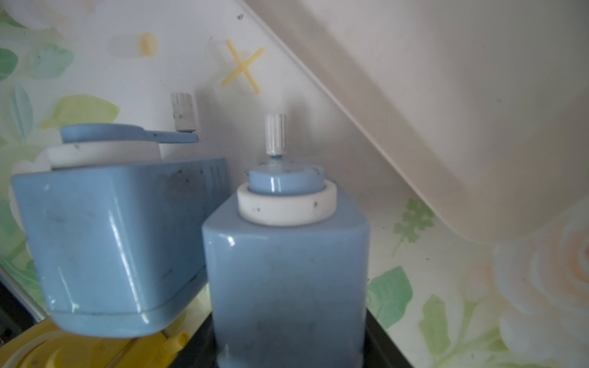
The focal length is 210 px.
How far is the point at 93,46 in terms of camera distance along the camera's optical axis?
13.1cm

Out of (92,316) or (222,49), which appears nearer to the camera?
(92,316)

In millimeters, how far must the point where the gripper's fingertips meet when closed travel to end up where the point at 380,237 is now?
73

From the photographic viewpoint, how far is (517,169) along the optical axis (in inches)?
4.52

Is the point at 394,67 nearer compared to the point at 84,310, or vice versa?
the point at 84,310

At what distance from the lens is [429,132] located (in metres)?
0.116

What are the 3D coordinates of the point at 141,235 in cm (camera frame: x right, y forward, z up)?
(-5.1, 7.2, -1.4)

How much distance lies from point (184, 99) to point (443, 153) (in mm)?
153

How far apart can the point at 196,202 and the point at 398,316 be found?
0.489 feet

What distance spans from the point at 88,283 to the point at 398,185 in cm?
15.1

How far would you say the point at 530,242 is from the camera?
0.402ft

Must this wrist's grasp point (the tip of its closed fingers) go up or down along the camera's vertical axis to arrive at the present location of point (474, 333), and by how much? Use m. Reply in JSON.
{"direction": "down", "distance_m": 0.039}

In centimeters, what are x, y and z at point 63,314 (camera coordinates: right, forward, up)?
(-8.6, 7.8, -4.4)

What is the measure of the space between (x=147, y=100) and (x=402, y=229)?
0.592ft

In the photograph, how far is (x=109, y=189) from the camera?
6.7cm

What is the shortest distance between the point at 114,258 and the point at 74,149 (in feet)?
0.120

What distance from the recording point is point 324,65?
11.5 cm

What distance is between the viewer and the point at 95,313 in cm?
7.6

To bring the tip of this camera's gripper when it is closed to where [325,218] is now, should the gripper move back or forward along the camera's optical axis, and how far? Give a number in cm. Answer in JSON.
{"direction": "back", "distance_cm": 3.2}

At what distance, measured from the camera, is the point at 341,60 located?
4.48 inches

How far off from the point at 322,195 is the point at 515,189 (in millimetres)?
131

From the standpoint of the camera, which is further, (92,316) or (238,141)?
(238,141)

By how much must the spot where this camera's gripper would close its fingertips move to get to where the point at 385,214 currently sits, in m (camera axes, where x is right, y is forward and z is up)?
(0.060, 0.034, 0.037)

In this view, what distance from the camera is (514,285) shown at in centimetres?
12.9

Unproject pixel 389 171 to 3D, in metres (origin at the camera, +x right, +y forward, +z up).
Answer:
(0.060, 0.123, 0.011)
